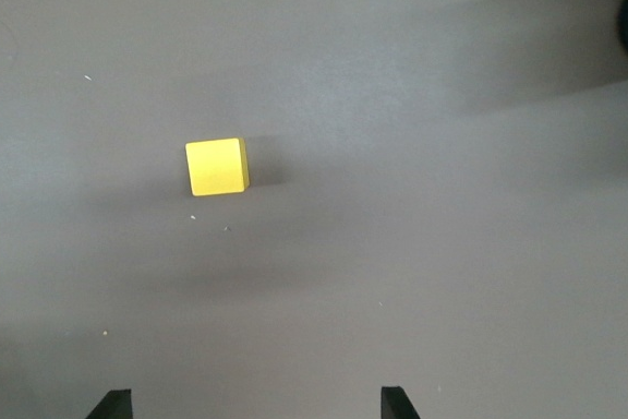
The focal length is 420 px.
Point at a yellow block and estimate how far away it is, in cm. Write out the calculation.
Position in the image: (218, 166)
Endpoints: (189, 170), (246, 163)
Size in pixels = sqrt((246 - 189)^2 + (170 - 163)^2) = 57 px
Actual size: about 5.3 cm
Depth = focal length * actual size / size in pixels = 420 * 5.3 / 57 = 39.1 cm
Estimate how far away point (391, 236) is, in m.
0.450
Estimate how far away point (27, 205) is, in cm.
45.0
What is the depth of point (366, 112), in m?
0.421
